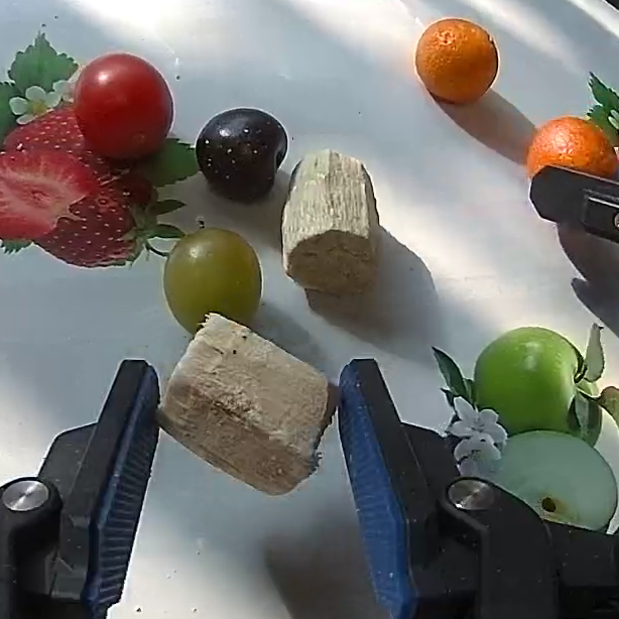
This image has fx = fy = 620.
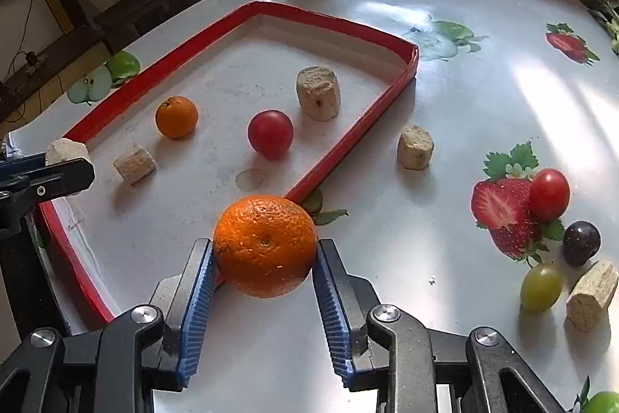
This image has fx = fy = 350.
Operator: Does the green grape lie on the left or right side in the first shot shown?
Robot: left
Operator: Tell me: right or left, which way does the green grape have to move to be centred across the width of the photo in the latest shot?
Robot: left
